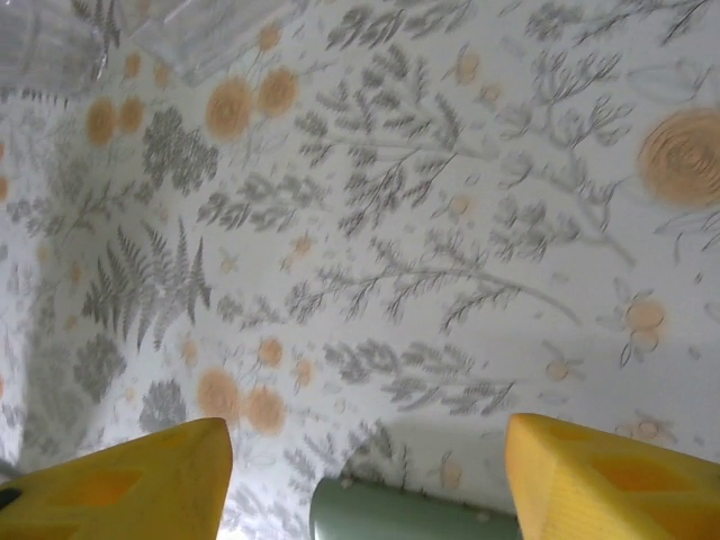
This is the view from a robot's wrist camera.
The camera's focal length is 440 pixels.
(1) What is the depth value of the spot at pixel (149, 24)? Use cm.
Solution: Approximately 32 cm.
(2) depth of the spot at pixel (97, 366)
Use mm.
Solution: Approximately 364 mm.
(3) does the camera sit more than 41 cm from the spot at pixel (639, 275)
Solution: Nope.
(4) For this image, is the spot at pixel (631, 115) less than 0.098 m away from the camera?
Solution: Nope.
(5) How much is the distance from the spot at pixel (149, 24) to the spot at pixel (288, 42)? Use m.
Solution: Approximately 0.13 m.
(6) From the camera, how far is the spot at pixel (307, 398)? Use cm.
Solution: Approximately 26 cm.
